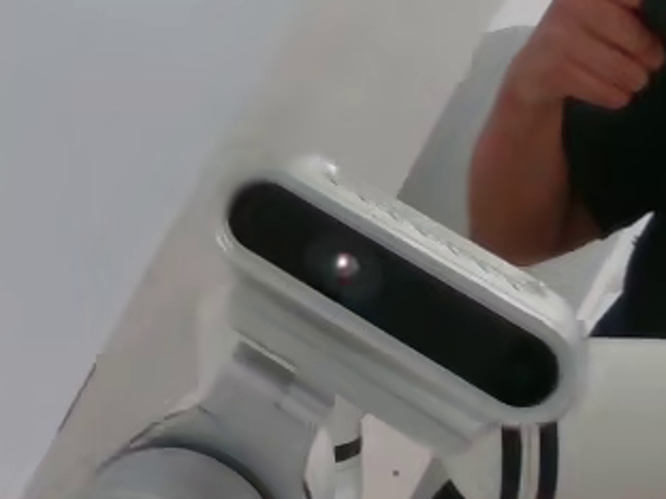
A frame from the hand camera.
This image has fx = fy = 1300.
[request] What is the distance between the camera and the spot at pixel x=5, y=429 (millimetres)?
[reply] around 649 millimetres
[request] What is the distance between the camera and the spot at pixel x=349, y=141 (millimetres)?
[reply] around 1397 millimetres
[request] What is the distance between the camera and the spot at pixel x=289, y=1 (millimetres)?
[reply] around 646 millimetres
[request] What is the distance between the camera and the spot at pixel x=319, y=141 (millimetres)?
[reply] around 1388 millimetres
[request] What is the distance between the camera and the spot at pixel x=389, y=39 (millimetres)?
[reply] around 1388 millimetres
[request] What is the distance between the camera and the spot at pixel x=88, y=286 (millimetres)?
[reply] around 647 millimetres
